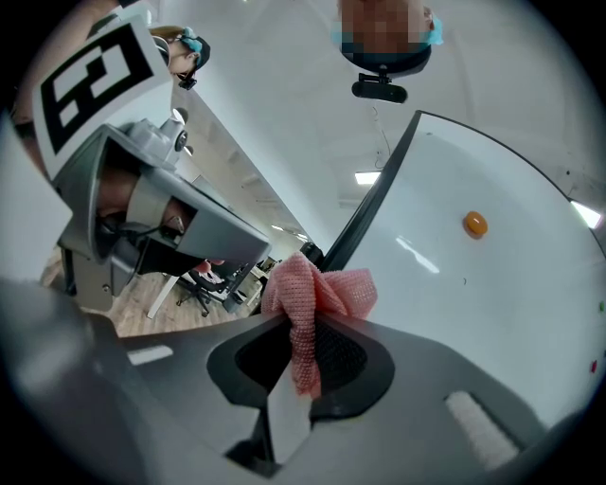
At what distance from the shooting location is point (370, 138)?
6.927 feet

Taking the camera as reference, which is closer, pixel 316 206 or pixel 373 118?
pixel 373 118

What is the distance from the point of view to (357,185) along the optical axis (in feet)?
10.551

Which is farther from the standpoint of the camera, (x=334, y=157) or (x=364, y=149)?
(x=334, y=157)

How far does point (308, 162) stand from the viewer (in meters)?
2.823

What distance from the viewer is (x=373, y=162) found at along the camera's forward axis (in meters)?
2.482

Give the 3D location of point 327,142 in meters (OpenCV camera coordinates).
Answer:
(0.465, -2.004, 2.620)

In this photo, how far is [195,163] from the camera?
4.455 m

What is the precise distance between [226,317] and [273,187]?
217.9cm

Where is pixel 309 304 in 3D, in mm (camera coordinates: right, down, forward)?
(3, 45, 93)

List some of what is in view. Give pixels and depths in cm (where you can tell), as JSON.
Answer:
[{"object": "pink cloth", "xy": [317, 293], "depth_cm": 9.9}, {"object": "orange magnet", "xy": [473, 224]}]

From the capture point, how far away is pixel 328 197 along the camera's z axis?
3.598 meters

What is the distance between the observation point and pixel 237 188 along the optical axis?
17.588 ft

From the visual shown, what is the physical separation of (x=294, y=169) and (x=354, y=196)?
1.813 meters

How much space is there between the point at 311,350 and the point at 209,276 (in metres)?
1.862

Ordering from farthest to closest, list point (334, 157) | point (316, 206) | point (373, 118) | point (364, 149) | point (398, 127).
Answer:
point (316, 206) > point (334, 157) > point (364, 149) > point (398, 127) > point (373, 118)

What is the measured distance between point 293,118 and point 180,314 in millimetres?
3387

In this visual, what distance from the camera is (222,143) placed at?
3.477 metres
